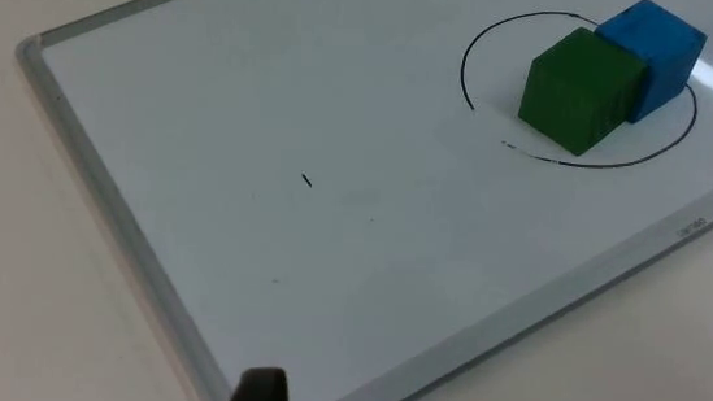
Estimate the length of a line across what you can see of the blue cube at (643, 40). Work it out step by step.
Actual span ≈ 6.7 cm
Opposite edges: (626, 11), (677, 95)
Span in pixels = √((677 - 626)² + (95 - 11)²) = 98 px
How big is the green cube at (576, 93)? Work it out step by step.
Actual span ≈ 6.8 cm
Opposite edges: (548, 137), (611, 43)
Span in pixels = √((611 - 548)² + (137 - 43)²) = 113 px
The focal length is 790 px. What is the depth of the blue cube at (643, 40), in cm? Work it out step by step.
Depth = focal length × actual span / span in pixels = 790 × 6.7 / 98 = 54.0 cm
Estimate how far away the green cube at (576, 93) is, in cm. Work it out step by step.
Depth = focal length × actual span / span in pixels = 790 × 6.8 / 113 = 47.5 cm
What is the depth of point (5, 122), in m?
0.555
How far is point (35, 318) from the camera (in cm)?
45.2
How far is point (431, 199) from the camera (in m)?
0.493
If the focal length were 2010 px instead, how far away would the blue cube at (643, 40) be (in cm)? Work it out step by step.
Depth = focal length × actual span / span in pixels = 2010 × 6.7 / 98 = 137.4 cm
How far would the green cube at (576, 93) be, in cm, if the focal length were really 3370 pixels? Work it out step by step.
Depth = focal length × actual span / span in pixels = 3370 × 6.8 / 113 = 202.8 cm
